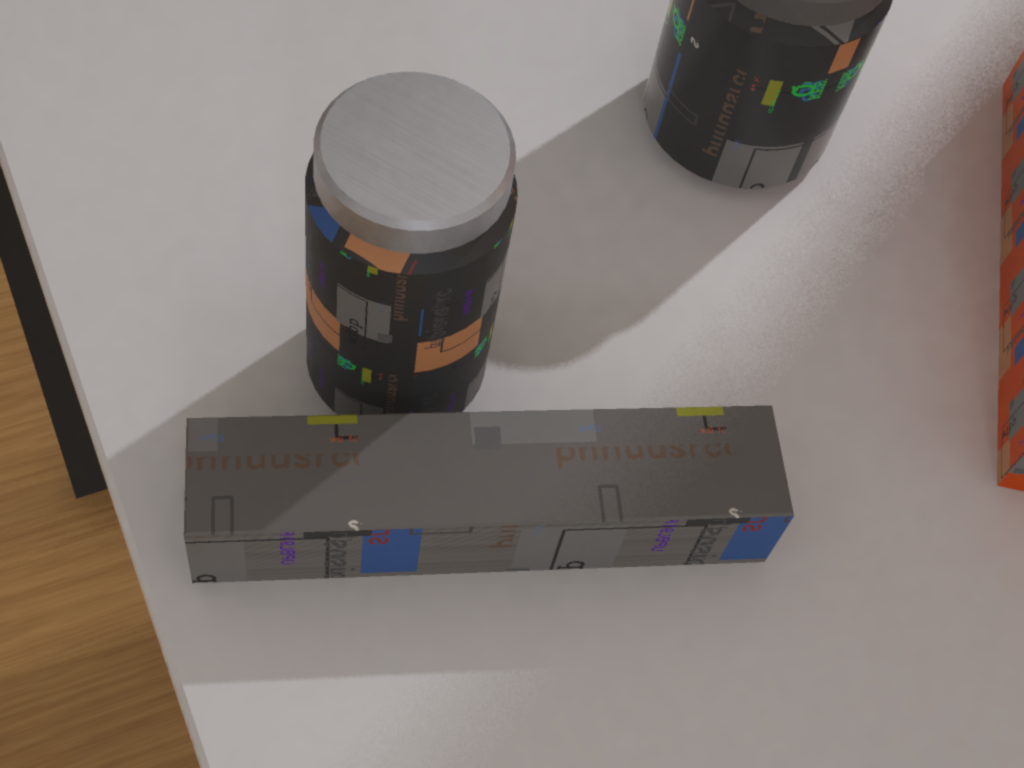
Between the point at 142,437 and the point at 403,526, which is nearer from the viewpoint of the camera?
the point at 403,526

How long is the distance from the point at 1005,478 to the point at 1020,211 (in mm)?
113

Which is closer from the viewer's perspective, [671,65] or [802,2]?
[802,2]

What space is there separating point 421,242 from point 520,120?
0.632 feet

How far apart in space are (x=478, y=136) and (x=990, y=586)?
9.53 inches

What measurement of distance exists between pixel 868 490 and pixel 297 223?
0.764ft

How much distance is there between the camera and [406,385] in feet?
1.60

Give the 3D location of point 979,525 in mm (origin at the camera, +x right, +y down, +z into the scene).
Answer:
(167, 50, 530)

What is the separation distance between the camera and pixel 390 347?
46.6cm

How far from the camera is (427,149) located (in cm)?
43.0

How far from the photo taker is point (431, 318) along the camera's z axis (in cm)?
45.4

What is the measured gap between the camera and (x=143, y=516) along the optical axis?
1.626 feet

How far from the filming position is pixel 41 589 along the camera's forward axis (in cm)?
130.0

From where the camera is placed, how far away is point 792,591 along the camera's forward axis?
50.9 centimetres

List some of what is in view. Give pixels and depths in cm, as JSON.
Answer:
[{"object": "box", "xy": [481, 492], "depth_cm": 47.1}]

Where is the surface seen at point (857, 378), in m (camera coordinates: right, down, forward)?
(0.129, -0.002, 0.556)

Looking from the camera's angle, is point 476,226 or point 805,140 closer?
point 476,226

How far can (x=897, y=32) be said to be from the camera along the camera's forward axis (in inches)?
25.61
